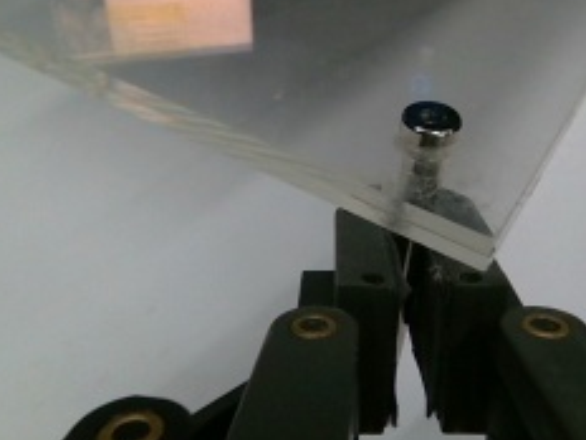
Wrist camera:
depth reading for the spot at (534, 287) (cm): 15.7
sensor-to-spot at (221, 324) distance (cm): 15.5
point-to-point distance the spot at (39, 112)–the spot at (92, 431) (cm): 17.1
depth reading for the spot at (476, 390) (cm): 7.7
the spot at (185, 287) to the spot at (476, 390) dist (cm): 10.3
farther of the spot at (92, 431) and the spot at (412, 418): spot at (412, 418)
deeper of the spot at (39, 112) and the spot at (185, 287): spot at (39, 112)
